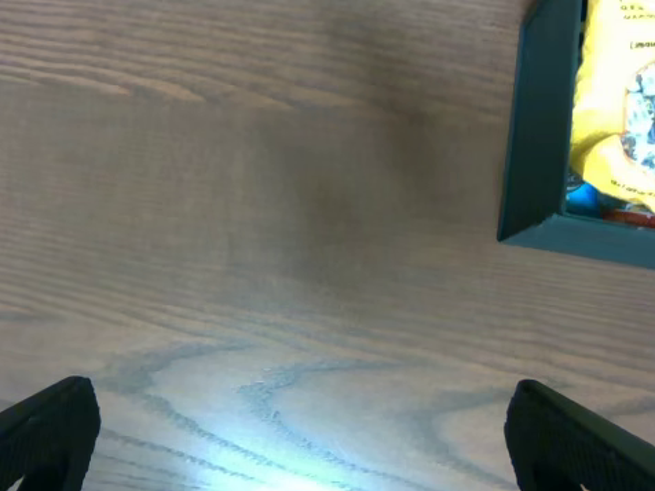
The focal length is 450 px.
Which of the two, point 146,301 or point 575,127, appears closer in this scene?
point 575,127

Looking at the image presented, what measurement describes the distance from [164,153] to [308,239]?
130 millimetres

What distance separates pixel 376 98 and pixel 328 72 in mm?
43

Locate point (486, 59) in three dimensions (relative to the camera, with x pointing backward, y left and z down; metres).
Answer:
(-0.357, -0.124, -0.146)

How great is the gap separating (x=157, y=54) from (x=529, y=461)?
0.371 metres

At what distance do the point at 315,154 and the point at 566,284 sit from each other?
0.202 meters

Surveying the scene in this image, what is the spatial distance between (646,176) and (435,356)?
0.550ft

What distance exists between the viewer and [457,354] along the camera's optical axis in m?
0.314

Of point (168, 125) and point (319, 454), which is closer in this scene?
point (319, 454)

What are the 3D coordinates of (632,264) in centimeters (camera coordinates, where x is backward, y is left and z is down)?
(-33.0, -21.6, 1.4)

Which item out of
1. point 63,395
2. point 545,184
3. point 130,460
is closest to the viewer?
point 63,395

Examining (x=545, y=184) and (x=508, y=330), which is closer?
(x=545, y=184)

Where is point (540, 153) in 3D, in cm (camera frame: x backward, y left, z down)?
(-28.9, -13.3, -5.8)

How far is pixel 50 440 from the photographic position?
7.8cm

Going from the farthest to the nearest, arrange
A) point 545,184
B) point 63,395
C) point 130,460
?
point 130,460 → point 545,184 → point 63,395

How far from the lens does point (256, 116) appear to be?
34.3 centimetres

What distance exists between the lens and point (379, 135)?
1.125ft

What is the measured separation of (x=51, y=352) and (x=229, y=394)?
5.18 inches

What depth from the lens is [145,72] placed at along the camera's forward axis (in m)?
0.347

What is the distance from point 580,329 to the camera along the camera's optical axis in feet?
1.051

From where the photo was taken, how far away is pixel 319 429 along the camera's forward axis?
302 millimetres

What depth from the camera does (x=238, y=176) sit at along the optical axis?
33.3cm

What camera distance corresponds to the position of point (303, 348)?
0.312 m
